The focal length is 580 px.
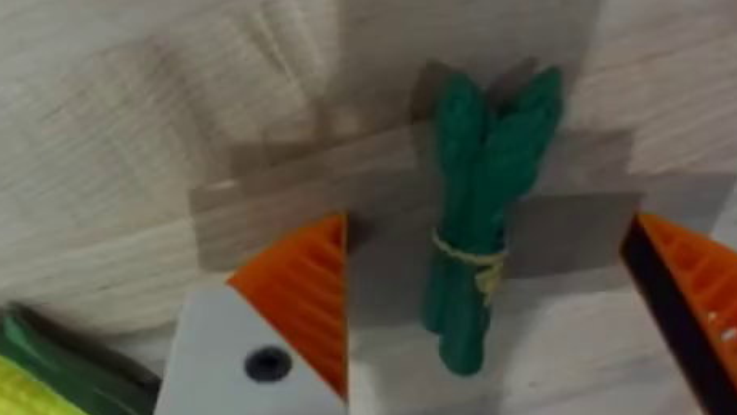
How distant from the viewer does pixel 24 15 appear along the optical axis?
6.14 inches

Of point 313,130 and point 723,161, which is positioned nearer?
point 313,130

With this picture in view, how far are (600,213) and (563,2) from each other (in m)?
0.075

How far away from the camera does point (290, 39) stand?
0.168m

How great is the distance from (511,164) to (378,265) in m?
0.062

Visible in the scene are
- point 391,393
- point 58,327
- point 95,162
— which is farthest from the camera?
point 391,393

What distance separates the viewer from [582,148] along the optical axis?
0.643 feet

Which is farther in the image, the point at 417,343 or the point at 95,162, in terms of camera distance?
the point at 417,343

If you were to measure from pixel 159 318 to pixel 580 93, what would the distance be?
0.528 ft

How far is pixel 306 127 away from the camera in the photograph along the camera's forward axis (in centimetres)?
18.0

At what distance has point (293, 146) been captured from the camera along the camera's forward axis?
0.182m

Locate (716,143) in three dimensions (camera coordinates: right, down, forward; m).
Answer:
(0.116, -0.021, 0.201)

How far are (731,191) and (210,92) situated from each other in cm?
18.0

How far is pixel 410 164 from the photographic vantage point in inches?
7.49

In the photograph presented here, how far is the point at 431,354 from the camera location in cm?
23.0

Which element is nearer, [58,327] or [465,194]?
[465,194]

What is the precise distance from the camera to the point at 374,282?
0.210m

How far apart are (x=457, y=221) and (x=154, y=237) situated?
0.332 ft

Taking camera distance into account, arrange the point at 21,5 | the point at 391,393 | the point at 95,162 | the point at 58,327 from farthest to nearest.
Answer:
the point at 391,393 → the point at 58,327 → the point at 95,162 → the point at 21,5

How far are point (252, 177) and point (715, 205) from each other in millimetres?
163

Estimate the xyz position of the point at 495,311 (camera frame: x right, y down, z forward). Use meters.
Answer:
(0.049, 0.040, 0.223)

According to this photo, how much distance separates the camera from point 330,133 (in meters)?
0.182

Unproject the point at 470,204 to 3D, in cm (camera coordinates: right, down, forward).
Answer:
(3.2, -0.1, 18.3)
